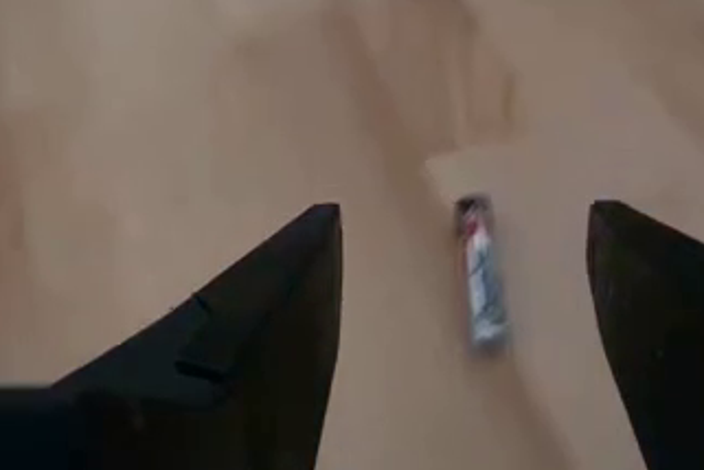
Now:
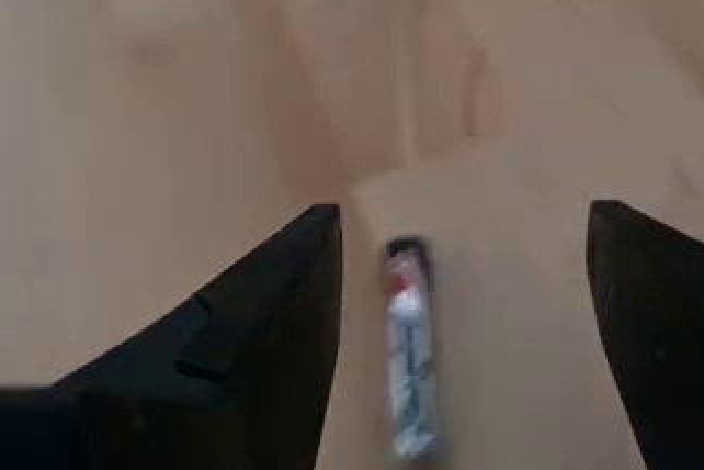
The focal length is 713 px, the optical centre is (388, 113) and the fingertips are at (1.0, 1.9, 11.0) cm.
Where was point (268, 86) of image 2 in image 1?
[351, 85]
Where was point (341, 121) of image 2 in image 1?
[410, 114]
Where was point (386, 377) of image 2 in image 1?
[467, 288]
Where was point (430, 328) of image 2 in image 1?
[496, 259]
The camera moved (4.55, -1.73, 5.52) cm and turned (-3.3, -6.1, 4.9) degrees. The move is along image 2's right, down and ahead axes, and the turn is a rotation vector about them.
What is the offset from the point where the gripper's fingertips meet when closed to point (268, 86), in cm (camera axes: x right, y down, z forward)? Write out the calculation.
Match in image 1: (351, 85)
Lens distortion: small
Without the rotation = (351, 85) rotated by (3.3, 6.1, -4.9) degrees = (423, 44)
Disparity in x = 423 - 268 = 155 px
Pixels from centre = 423 - 388 = 35 px
Depth = (focal length * move right - pixels from centre * move ahead) / disparity = (713 * 4.55 - 35 * 5.52) / 155 = (3244.15 - 193.2) / 155 = 3050.95 / 155 = 19.7 cm
Right of the camera = (x - centre x) * depth / focal length = (268 - 388) * 19.7 / 713 = -3.3 cm
Down from the camera = (y - centre y) * depth / focal length = (86 - 113) * 19.7 / 713 = -0.7 cm
Offset = (right, down, depth) - fingertips = (-3.3, -0.7, 19.7) - (1.0, 1.9, 11.0) = (-4.3, -2.6, 8.7) cm
Between the fingers? no
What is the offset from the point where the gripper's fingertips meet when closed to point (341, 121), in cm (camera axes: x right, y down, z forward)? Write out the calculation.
Match in image 1: (410, 114)
Lens distortion: small
Without the rotation = (410, 114) rotated by (3.3, 6.1, -4.9) degrees = (485, 68)
Disparity in x = 485 - 341 = 144 px
Pixels from centre = 485 - 388 = 97 px
Depth = (focal length * move right - pixels from centre * move ahead) / disparity = (713 * 4.55 - 97 * 5.52) / 144 = (3244.15 - 535.44) / 144 = 2708.71 / 144 = 18.8 cm
Right of the camera = (x - centre x) * depth / focal length = (341 - 388) * 18.8 / 713 = -1.2 cm
Down from the camera = (y - centre y) * depth / focal length = (121 - 113) * 18.8 / 713 = 0.2 cm
Offset = (right, down, depth) - fingertips = (-1.2, 0.2, 18.8) - (1.0, 1.9, 11.0) = (-2.2, -1.7, 7.8) cm
Between the fingers? no
